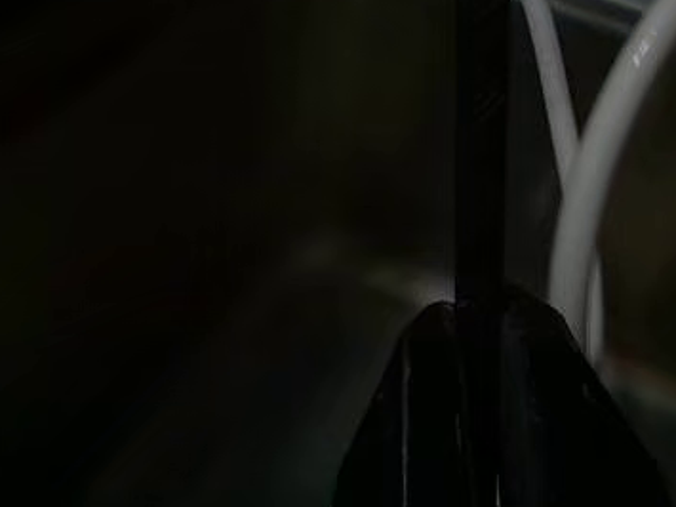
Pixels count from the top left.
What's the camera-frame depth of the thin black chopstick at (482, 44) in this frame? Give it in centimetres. 8.5
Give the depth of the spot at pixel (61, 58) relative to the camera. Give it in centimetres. 23.1
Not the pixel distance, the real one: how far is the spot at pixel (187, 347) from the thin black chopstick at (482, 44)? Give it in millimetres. 309
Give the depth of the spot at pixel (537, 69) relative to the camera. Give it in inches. 12.1
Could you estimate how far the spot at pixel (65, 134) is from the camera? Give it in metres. 0.241
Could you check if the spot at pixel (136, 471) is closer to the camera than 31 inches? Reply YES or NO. YES.
